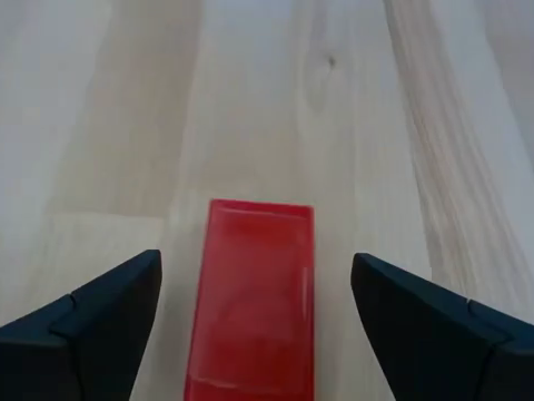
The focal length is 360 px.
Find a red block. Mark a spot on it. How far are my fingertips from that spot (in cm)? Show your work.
Where the fingertips would meet: at (254, 267), depth ≈ 11.0 cm
Red block: at (251, 361), depth ≈ 9.8 cm
Forward = object depth - fingertip depth = 9.8 - 11.0 = -1.2 cm
Right of the fingertips ≈ -0.2 cm
Down from the fingertips ≈ 2.4 cm
Distance = √(forward² + right² + down²) = √((-1.2)² + (-0.2)² + 2.4²) = 2.7 cm
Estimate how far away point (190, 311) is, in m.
0.119
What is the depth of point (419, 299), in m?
0.074
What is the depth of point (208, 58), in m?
0.171
